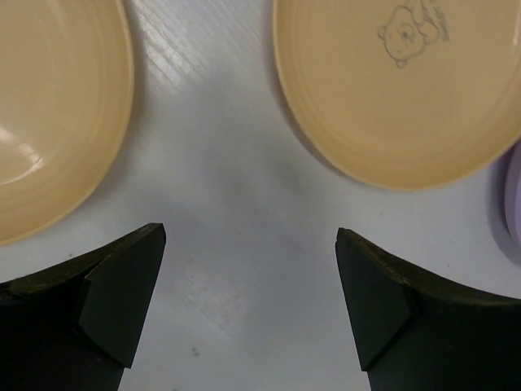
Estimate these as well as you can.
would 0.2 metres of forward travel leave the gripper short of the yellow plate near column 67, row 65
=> nope
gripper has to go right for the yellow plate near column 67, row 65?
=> nope
